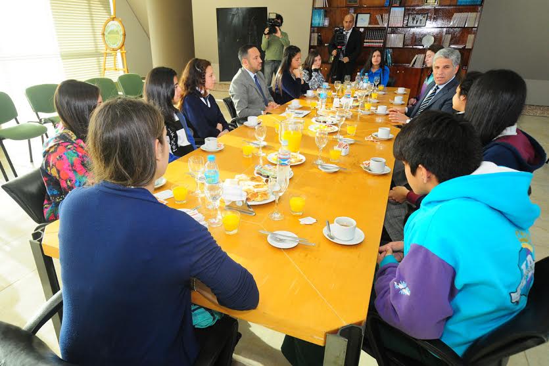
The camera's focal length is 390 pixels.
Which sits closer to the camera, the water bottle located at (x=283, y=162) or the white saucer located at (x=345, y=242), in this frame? the white saucer
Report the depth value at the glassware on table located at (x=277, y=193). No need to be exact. about 1.41 m
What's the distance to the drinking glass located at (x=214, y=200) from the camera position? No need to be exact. about 1.36 m
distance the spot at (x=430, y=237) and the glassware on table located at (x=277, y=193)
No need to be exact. about 0.58 m
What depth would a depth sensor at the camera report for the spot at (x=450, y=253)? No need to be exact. about 0.98 m
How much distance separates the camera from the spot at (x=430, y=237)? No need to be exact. about 1.00 m
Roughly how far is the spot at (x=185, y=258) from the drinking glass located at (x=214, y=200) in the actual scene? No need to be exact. about 0.47 m
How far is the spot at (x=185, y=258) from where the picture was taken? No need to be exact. about 0.90 m
